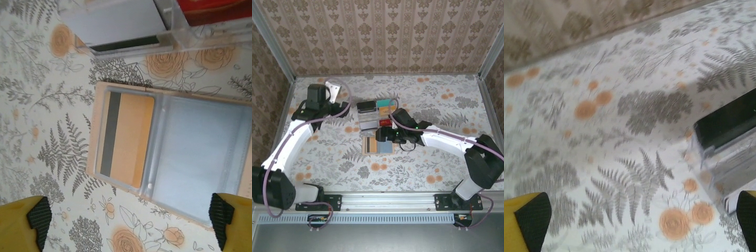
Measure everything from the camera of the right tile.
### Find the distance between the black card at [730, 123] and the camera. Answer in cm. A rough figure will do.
About 22 centimeters.

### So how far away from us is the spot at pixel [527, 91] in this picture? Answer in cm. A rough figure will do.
The depth is 42 centimeters.

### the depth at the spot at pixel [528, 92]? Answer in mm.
It's 418 millimeters away.

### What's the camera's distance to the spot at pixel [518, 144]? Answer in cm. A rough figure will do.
About 37 centimeters.

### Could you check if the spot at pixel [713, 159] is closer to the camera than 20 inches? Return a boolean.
true

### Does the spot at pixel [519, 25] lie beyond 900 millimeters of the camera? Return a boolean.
false

